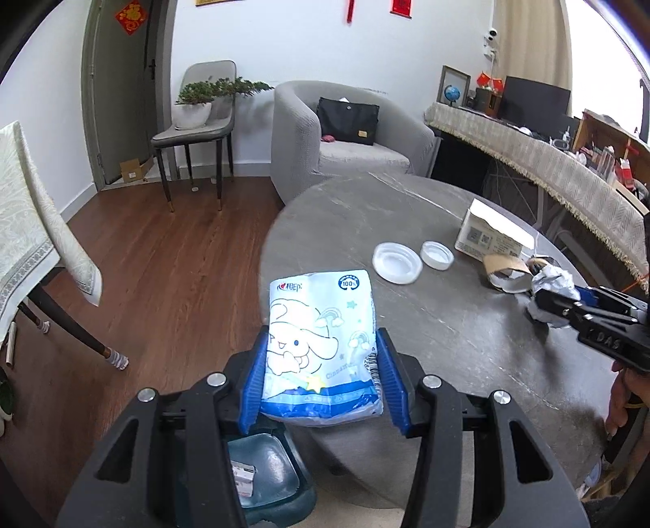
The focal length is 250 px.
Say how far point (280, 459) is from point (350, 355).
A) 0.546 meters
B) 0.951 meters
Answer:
A
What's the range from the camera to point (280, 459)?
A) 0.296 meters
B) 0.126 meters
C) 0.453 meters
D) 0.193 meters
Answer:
C
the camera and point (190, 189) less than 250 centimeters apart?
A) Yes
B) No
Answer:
A
